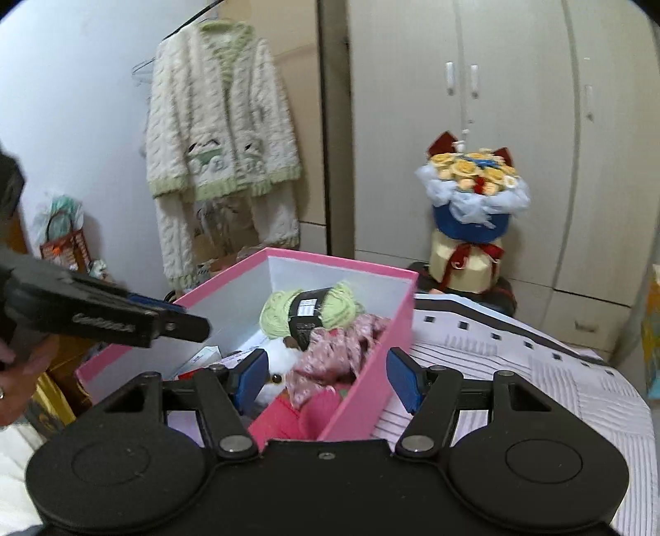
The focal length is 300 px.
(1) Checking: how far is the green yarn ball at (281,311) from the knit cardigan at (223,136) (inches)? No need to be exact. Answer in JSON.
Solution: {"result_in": 31}
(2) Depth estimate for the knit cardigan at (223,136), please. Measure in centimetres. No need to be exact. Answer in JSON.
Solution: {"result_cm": 86}
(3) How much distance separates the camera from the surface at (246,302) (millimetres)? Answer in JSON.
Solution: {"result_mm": 382}
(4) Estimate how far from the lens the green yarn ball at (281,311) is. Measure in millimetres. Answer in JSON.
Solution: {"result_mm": 342}
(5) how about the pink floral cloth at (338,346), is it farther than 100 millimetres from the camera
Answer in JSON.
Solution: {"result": true}
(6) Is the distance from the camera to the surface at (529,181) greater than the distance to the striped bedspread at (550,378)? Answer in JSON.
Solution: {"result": true}
